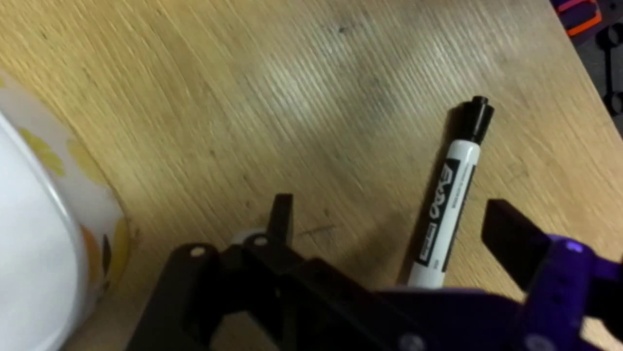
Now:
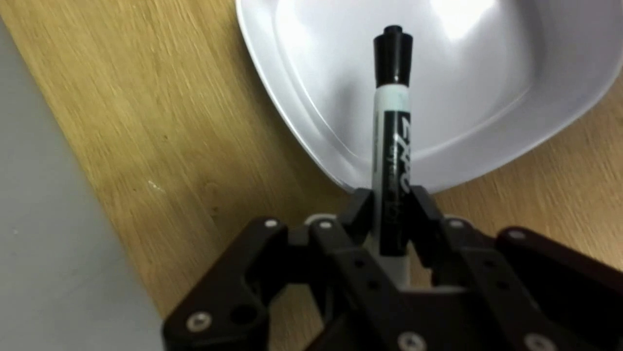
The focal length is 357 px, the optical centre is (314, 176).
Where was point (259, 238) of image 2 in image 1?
on the gripper
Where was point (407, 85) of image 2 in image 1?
moved
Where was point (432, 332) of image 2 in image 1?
on the gripper
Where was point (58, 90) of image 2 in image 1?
out of view
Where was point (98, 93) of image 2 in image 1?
out of view
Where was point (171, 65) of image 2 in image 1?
out of view
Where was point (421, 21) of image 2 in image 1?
out of view
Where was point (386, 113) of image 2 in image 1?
moved
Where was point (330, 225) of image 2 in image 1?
on the gripper
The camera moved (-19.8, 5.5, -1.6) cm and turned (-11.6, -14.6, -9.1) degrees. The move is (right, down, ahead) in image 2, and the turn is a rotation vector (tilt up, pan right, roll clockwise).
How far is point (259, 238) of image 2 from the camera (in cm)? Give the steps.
Same point in image 1: it moves with the camera, so can't triangulate
Estimated depth ≈ 11.6 cm
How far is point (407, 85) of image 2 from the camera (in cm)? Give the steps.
Same point in image 1: it moved, so can't triangulate
Estimated depth ≈ 16.7 cm
